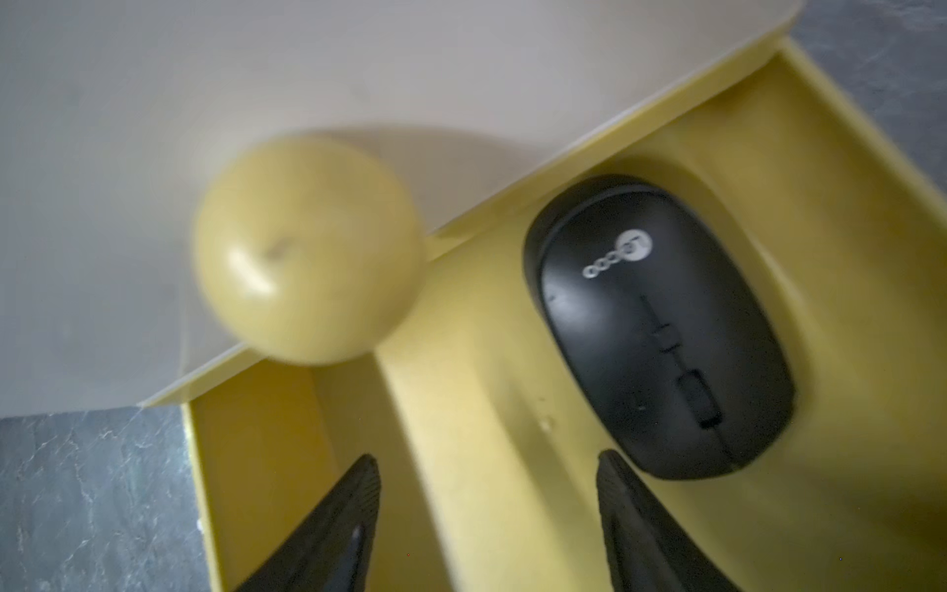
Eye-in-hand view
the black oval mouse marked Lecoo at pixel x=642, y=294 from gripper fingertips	7cm.
